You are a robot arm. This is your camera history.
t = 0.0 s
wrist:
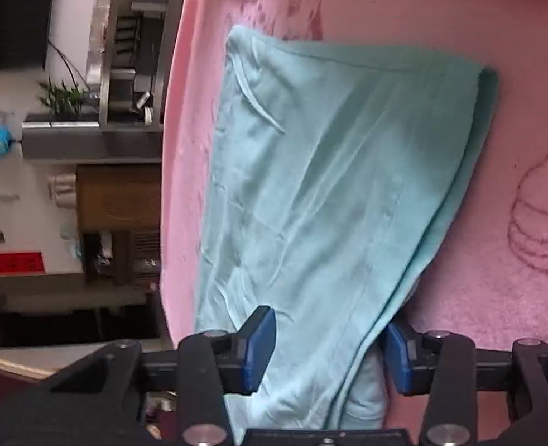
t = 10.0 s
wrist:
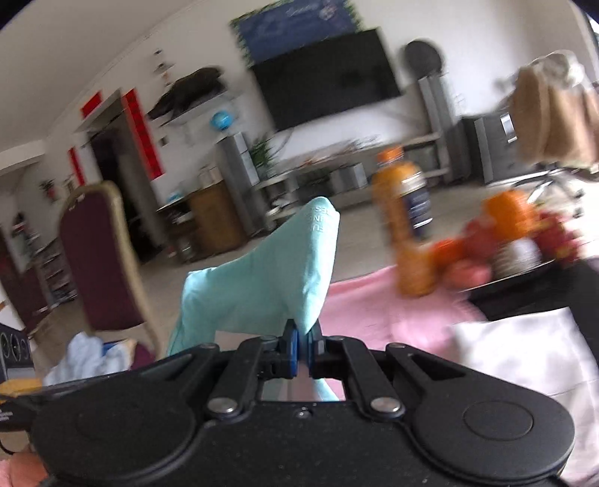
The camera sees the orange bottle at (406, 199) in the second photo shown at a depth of 46 cm.
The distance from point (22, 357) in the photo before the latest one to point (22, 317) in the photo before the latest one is 42 cm.
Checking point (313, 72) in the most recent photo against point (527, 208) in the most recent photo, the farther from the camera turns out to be point (313, 72) in the most recent photo.
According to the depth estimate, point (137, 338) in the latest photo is 167 cm from the camera.
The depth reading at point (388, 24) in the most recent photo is 173 cm.
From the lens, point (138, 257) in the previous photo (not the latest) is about 259 cm away.
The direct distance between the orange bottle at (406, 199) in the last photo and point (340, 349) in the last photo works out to 43 cm.
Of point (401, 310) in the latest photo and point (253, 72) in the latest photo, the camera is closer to point (401, 310) in the latest photo.
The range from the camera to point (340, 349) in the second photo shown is 10 cm.
